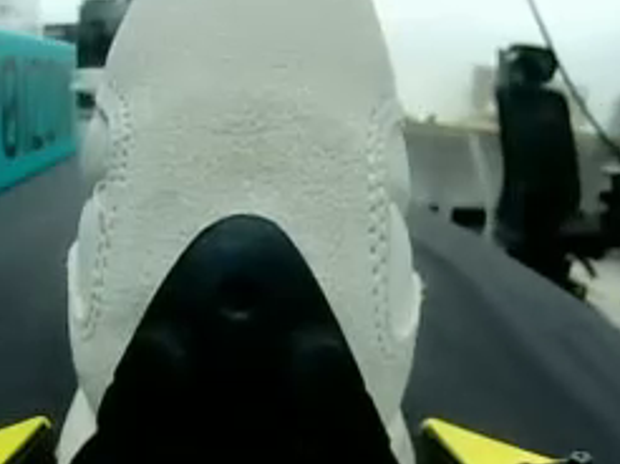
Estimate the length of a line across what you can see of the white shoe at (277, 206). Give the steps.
Actual size ≈ 5.2 cm
Endpoints: (88, 201), (403, 210)
Size in the image = √((403 - 88)² + (210 - 201)²) = 315 px
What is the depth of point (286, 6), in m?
0.076
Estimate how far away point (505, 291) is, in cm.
26.2
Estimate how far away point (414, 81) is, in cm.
314.2
